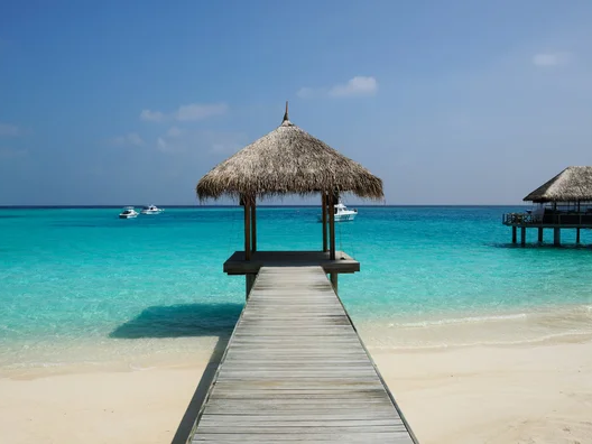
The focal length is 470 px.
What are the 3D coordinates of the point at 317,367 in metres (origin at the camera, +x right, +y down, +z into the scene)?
(0.17, 1.16, 3.73)

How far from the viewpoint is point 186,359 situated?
665cm

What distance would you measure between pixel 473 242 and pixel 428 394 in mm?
24562

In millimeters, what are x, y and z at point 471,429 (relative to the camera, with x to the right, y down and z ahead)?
(1683, 1996, 4511)

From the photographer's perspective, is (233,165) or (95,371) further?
(233,165)

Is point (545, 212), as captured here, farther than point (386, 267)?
Yes

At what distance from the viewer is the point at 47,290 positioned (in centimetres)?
1215

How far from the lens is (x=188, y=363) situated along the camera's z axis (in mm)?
6434

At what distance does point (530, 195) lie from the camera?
954 inches

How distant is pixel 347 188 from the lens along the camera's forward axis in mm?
8186

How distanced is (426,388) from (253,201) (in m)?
4.64

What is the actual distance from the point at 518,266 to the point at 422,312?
9.36 metres

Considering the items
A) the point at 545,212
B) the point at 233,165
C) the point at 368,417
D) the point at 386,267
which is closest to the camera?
the point at 368,417

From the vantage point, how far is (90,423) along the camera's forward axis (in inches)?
184

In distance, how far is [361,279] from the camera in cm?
1400

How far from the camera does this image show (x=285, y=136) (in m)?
9.01

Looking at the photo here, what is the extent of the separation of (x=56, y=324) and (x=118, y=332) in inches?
59.3

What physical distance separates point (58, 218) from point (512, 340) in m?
77.7

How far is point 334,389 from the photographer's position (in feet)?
10.8

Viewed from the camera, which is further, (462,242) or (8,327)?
(462,242)

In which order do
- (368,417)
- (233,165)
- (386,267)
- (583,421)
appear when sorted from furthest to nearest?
(386,267) → (233,165) → (583,421) → (368,417)

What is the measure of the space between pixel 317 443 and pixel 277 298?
3.45 m

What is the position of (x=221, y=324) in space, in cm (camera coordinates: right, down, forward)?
(-138, 190, 860)
